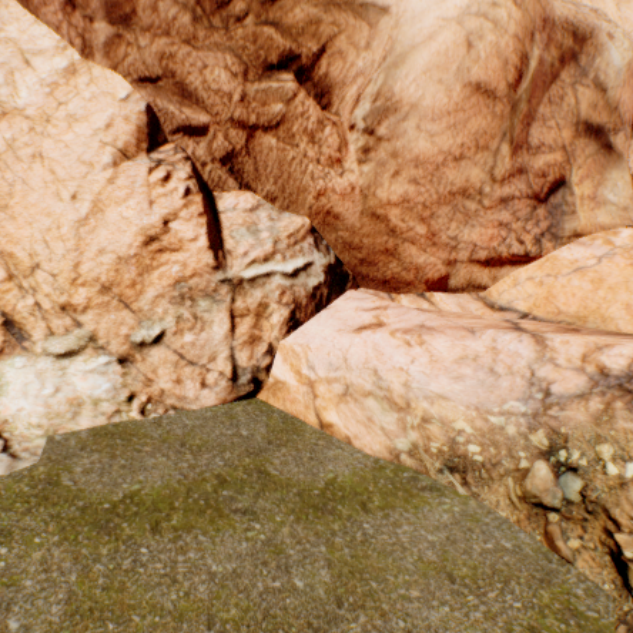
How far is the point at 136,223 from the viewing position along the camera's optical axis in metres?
8.52

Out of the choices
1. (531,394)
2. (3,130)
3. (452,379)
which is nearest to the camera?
(531,394)

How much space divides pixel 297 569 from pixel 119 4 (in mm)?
10620

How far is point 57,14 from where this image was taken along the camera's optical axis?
30.8 feet

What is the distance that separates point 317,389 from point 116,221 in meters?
4.96

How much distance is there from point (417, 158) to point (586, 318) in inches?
183

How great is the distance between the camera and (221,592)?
16.1 feet

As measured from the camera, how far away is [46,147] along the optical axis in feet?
29.0

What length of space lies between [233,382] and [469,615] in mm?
5295

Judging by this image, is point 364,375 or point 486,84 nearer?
point 364,375

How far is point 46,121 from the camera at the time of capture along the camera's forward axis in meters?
9.09

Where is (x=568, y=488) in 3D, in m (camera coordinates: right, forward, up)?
(3.33, 6.34, -2.31)

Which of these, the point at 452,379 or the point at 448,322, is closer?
the point at 452,379

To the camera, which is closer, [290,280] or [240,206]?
[290,280]

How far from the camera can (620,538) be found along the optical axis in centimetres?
586

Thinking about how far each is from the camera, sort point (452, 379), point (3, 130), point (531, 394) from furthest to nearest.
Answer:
point (3, 130) → point (452, 379) → point (531, 394)

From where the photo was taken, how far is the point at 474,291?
11.6 metres

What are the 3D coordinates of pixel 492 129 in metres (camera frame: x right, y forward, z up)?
(3.46, 9.70, 3.73)

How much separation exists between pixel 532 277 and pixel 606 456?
5679 millimetres

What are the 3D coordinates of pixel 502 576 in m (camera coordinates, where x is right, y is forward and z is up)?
(2.31, 5.82, -3.28)

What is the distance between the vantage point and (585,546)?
6134 millimetres

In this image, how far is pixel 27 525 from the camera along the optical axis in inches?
201

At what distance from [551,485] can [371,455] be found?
8.94ft
